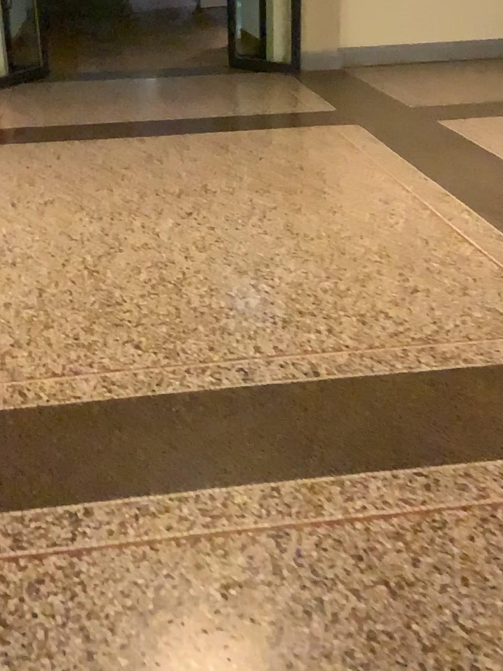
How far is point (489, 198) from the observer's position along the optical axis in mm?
4726

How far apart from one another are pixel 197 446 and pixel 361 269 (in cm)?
147

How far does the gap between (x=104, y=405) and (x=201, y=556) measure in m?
0.80

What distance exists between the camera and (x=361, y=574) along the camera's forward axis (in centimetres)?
218

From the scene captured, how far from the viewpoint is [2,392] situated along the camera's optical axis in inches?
117

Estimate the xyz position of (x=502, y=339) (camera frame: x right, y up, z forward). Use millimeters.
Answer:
(857, -12, 3266)

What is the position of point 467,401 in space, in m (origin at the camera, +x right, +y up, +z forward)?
(0.65, -0.20, 2.89)

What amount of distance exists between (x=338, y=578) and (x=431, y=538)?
0.27 meters

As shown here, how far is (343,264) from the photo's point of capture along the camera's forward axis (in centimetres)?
394

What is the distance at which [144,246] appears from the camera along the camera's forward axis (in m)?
4.17

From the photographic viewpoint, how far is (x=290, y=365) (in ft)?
10.2

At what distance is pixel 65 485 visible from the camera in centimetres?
250

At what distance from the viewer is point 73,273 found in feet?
12.8

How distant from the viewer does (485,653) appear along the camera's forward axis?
196 centimetres

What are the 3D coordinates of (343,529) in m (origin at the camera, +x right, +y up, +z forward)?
(0.22, -0.46, 2.32)
